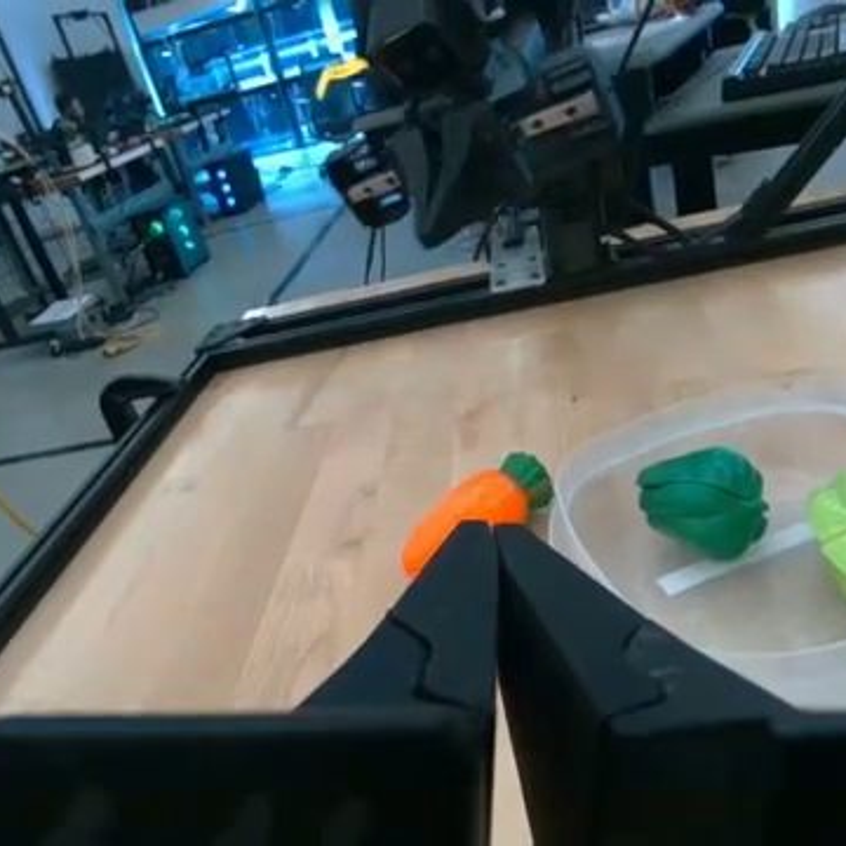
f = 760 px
Do you know how wide the dark green toy pepper located at x=701, y=504 is? Measure in cm. Format: JSON

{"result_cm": 5.1}

